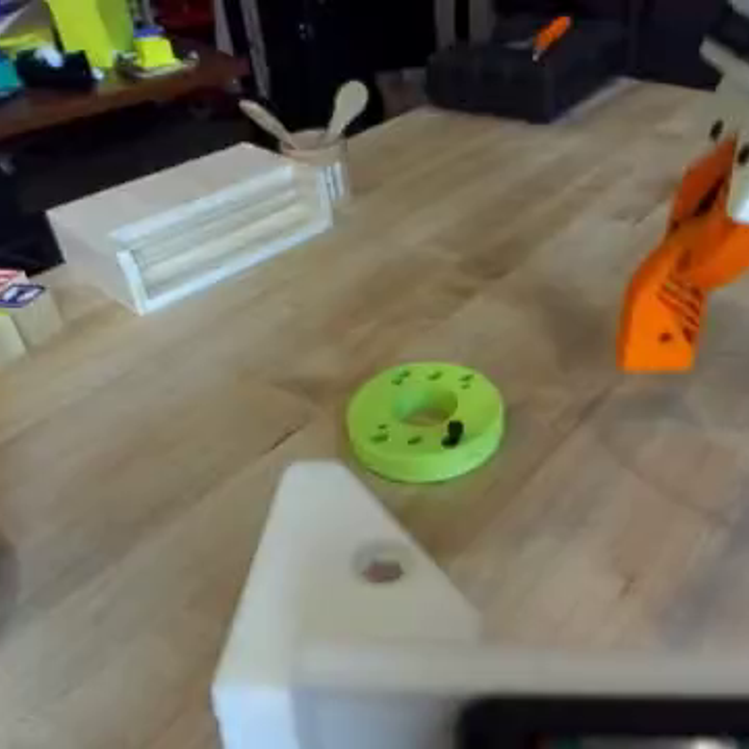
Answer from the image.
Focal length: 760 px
the lime-green disc at <425, 417> how wide
(Unit: cm)
approx. 8.8 cm
I need to know which of the lime-green disc at <425, 417> and the pale wooden box is farther from the camera.
the pale wooden box
Estimate, in the real 3D scene, the distance from the lime-green disc at <425, 417> to the pale wooden box at <161, 236>. (Unit: cm)
approx. 27.7 cm
